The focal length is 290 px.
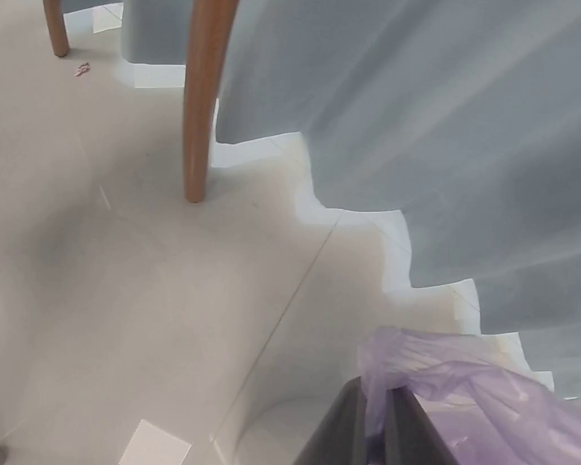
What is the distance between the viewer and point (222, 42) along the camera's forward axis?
172 mm

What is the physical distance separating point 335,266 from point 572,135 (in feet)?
1.201

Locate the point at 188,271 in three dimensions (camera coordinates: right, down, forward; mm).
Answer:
(-130, 49, 371)

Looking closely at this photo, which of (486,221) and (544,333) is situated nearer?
(486,221)

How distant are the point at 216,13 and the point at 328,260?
0.357 meters

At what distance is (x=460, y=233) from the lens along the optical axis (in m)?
0.358

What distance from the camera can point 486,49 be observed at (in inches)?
6.38

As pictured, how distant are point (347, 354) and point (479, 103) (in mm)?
367

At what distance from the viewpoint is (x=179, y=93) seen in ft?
1.441

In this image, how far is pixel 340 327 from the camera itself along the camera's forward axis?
416 millimetres

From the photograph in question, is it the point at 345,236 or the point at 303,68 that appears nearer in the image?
the point at 303,68

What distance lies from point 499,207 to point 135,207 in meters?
0.468

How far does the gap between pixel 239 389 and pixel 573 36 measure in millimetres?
480

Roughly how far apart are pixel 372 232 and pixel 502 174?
241 mm

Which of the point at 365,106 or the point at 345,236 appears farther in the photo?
the point at 345,236

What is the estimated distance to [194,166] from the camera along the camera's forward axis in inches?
12.31

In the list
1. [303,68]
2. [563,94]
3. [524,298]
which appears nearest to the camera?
[563,94]

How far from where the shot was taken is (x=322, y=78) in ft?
1.089

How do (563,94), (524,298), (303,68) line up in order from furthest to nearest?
1. (524,298)
2. (303,68)
3. (563,94)

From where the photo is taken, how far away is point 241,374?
351mm

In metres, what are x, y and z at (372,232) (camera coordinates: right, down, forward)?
(0.140, 0.000, 0.490)

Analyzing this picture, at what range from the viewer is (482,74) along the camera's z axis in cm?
17.2

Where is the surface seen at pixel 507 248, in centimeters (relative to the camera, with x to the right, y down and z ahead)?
(25.6, 2.0, 28.3)
